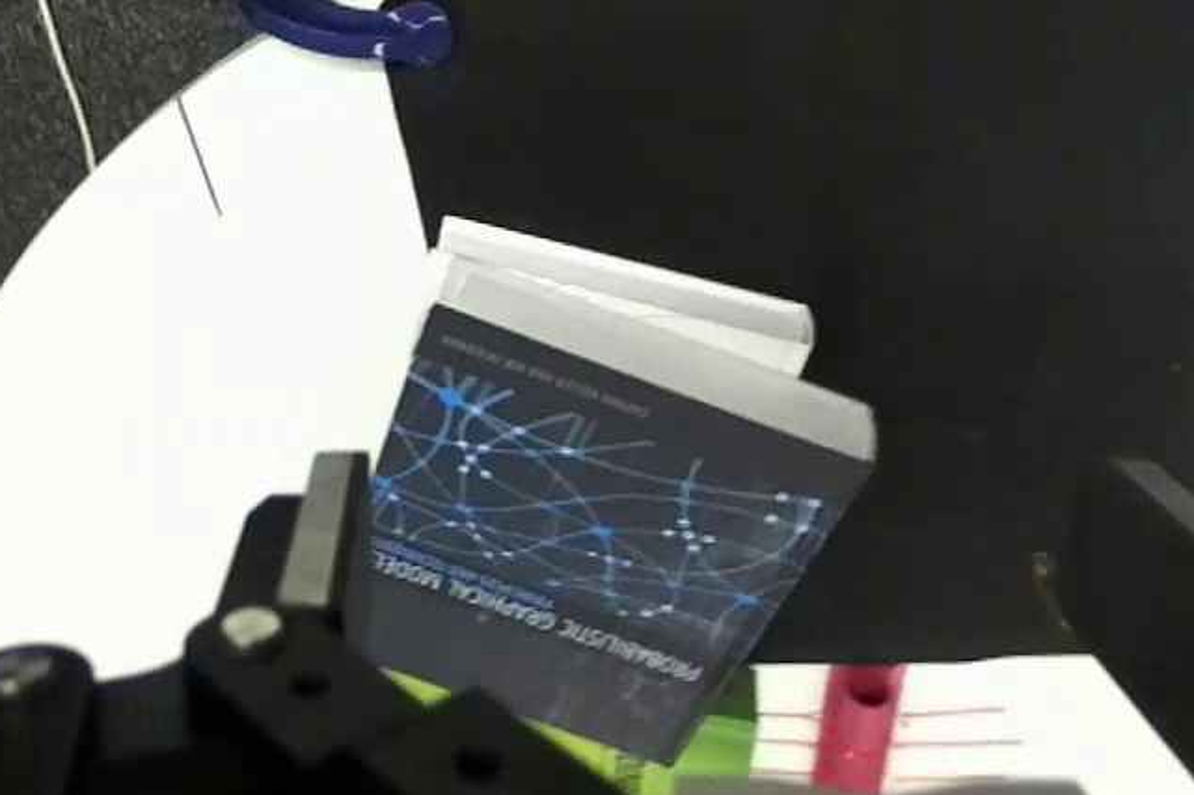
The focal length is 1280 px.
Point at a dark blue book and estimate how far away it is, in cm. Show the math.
Pixel: (617, 470)
Endpoints: (385, 445), (786, 593)
Apparent size = sqrt((786 - 385)**2 + (593 - 445)**2) = 427 px
True size ~ 20.5 cm
Depth = focal length * true size / apparent size = 1280 * 20.5 / 427 = 61.5 cm
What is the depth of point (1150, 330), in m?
0.601
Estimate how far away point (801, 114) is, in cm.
56.8
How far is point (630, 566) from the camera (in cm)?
61.8
